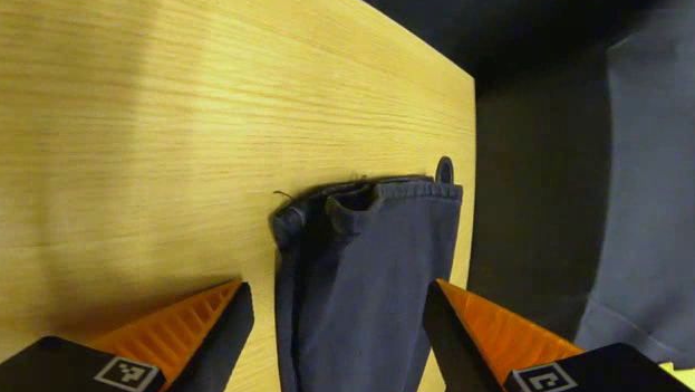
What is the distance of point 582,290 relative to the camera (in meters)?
0.385

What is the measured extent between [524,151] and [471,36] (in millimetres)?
209

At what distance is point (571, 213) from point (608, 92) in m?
0.180

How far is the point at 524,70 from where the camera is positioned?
39.4 centimetres

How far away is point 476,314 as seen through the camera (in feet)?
0.372

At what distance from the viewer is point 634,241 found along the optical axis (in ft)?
1.129

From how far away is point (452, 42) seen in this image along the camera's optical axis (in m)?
0.467

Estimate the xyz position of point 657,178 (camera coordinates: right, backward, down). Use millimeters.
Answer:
(379, -316, -7)

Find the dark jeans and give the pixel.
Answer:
(355, 298)

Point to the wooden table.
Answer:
[64,97]

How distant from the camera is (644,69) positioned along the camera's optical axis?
30.1 cm

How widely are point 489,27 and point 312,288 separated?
475 millimetres

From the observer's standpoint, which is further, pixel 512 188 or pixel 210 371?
pixel 512 188

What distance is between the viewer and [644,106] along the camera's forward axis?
312 mm

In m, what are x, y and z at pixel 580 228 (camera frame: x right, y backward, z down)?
(0.292, -0.382, 0.057)

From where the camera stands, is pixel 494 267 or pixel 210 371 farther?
pixel 494 267

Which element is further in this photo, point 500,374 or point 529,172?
point 529,172

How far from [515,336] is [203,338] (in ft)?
0.315

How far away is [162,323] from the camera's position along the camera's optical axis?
0.326ft
